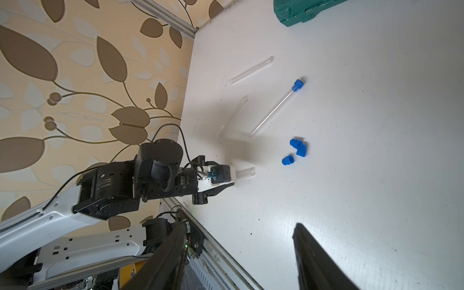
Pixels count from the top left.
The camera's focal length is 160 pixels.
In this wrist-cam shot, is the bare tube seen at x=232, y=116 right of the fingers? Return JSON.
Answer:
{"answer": false}
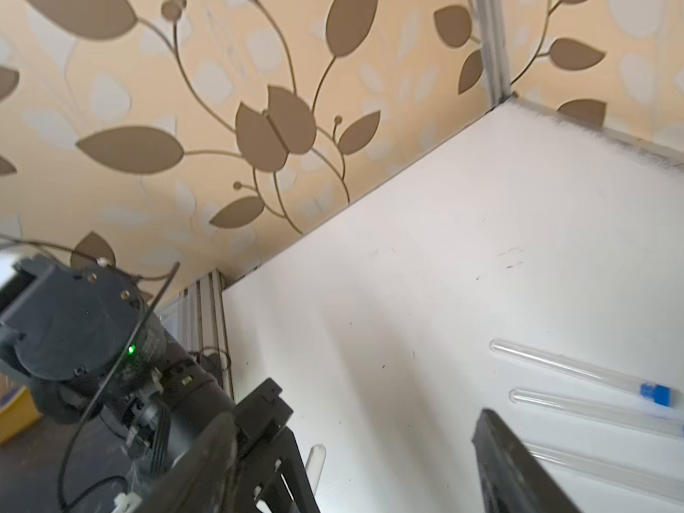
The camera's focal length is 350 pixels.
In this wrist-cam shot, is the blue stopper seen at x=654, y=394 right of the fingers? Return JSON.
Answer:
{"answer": true}
